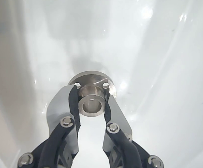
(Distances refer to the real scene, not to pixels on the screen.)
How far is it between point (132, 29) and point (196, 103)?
0.176m

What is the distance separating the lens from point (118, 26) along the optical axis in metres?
0.141

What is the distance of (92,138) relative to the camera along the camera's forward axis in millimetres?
235

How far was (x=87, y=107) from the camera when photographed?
13.4cm

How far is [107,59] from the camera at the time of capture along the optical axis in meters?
0.158

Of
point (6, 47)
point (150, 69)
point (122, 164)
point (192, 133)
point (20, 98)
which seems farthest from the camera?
point (192, 133)

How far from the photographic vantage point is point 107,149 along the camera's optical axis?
3.47 inches

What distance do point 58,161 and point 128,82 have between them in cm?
14.1

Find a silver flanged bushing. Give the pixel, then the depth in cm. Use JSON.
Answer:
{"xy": [93, 77], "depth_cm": 12.9}

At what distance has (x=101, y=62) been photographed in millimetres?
159

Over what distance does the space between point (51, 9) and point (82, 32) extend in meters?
0.039

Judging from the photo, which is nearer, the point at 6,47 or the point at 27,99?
the point at 6,47

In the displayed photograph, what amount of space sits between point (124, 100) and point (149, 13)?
0.116 metres

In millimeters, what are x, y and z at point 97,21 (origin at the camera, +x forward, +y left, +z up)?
(136, 5, 67)

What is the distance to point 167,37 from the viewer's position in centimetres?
15.3

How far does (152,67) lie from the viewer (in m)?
0.171

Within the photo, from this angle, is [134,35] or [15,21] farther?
[134,35]

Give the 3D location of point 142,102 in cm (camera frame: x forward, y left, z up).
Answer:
(20.1, -6.8, -3.0)
